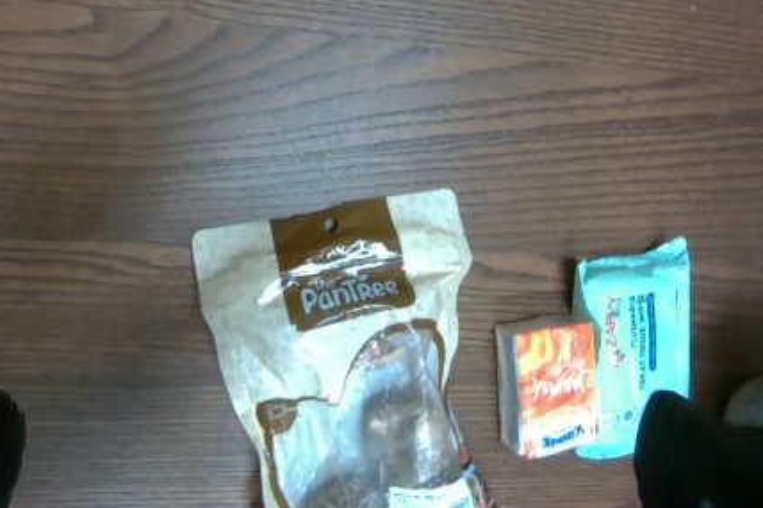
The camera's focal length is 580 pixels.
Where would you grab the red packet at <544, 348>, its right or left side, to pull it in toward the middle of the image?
left
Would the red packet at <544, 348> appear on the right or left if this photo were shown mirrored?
left
